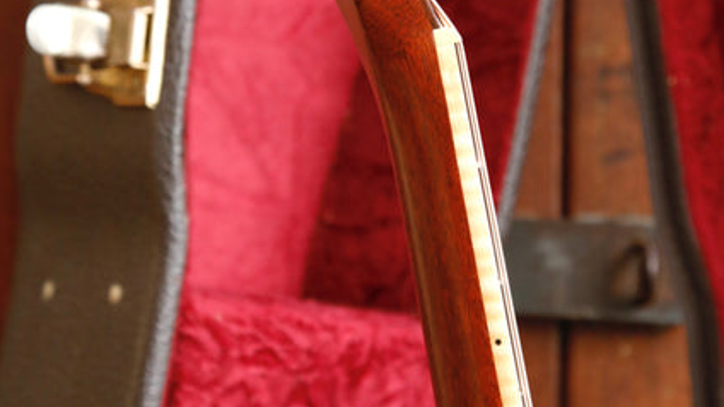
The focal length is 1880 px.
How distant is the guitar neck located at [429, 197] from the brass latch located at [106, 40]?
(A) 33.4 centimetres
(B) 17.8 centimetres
B
